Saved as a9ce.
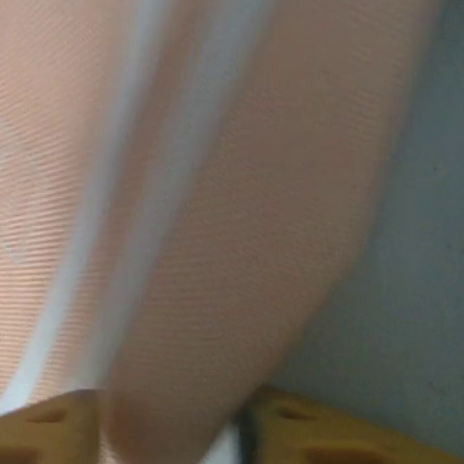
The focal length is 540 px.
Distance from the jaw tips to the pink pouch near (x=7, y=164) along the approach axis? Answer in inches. It's 1 inch.
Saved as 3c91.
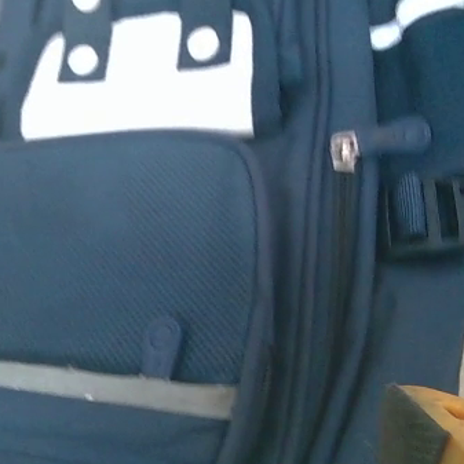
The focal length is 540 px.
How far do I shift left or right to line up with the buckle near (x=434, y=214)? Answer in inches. About 4 inches to the right.
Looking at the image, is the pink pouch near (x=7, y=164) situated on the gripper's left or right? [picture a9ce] The pink pouch near (x=7, y=164)? left.
